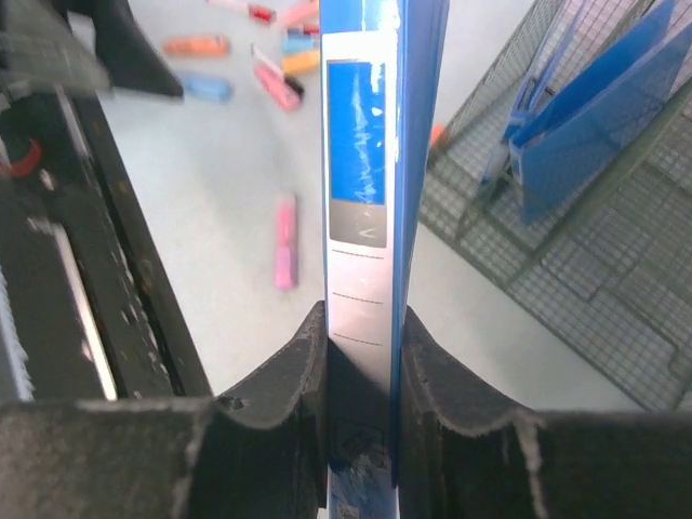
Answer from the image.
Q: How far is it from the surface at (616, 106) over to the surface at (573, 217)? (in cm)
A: That's roughly 14.2 cm.
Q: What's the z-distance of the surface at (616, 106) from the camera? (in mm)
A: About 489 mm.
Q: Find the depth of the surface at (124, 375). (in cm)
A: The surface at (124, 375) sits about 47.4 cm away.
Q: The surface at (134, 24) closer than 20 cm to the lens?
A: No.
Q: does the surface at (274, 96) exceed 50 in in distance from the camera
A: No.
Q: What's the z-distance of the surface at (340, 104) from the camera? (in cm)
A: 9.1 cm, roughly.
